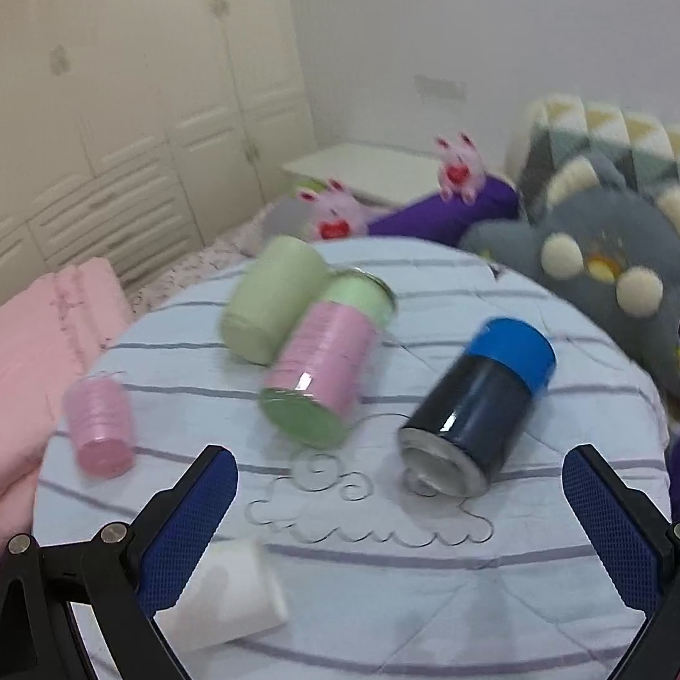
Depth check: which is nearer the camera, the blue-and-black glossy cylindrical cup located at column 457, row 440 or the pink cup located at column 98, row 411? the blue-and-black glossy cylindrical cup
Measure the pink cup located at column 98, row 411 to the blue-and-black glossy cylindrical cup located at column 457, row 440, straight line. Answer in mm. 279 mm
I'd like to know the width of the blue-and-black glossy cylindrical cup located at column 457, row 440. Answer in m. 0.059 m
